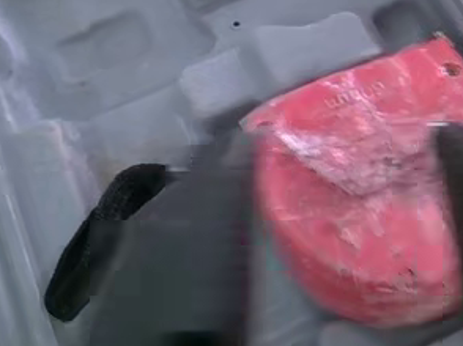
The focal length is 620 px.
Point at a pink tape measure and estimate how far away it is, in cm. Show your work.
Position in the image: (377, 189)
Edges: (353, 67), (443, 313)
Apparent size = √((443 - 353)² + (313 - 67)²) = 262 px
Actual size ≈ 5.7 cm
Distance from the camera = focal length × actual size / apparent size = 620 × 5.7 / 262 = 13.5 cm
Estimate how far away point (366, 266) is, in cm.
11.8
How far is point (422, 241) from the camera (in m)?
0.12
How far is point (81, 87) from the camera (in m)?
0.16
